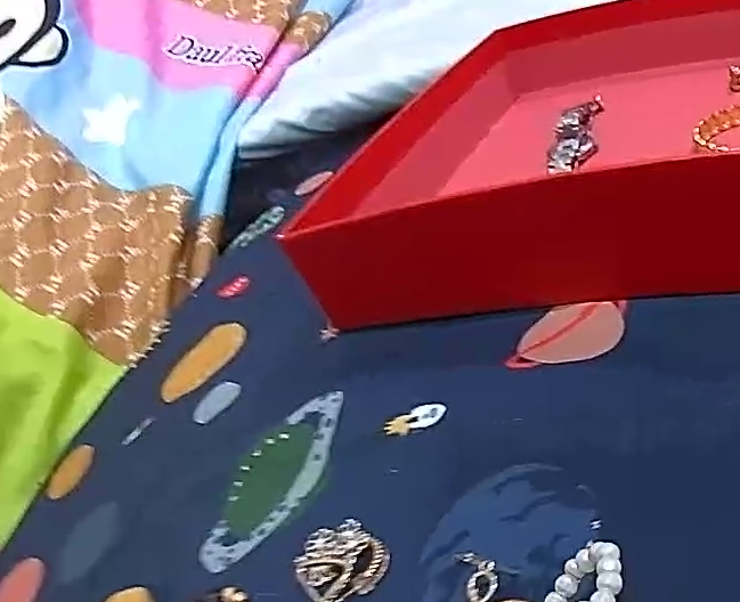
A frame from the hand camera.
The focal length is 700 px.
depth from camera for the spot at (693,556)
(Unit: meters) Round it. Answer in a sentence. The spot at (693,556) is at a depth of 0.14 meters.
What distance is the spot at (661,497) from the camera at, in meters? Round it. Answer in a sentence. The distance between the lens and the spot at (661,497) is 0.16 meters.
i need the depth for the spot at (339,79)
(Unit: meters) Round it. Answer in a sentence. The depth of the spot at (339,79) is 0.55 meters.
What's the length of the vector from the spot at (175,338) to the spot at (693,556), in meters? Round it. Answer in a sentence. A straight line from the spot at (175,338) to the spot at (693,556) would be 0.33 meters long.
